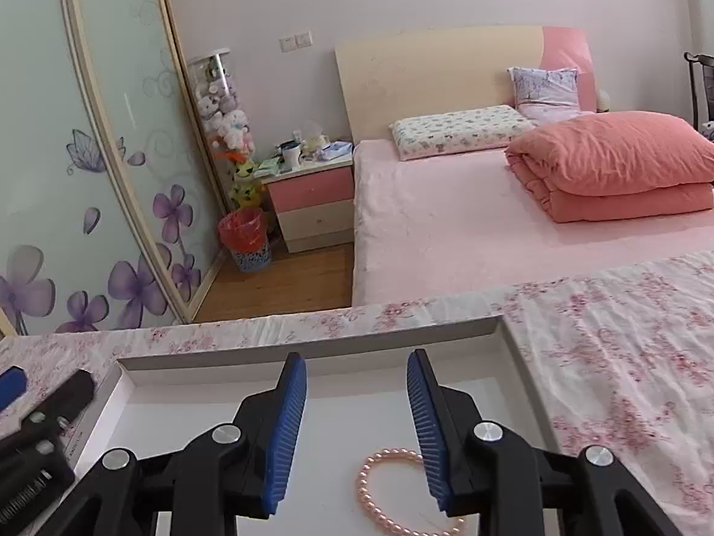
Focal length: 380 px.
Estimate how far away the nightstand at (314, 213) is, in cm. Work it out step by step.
Real span ≈ 45.4 cm
Endpoints: (305, 162), (321, 247)
Apparent span = sqrt((321 - 305)^2 + (247 - 162)^2) = 86 px
Depth = focal length * real span / apparent span = 380 * 45.4 / 86 = 200.6 cm
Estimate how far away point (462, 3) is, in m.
1.629
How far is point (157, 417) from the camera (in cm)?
25.8
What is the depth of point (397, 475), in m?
0.193
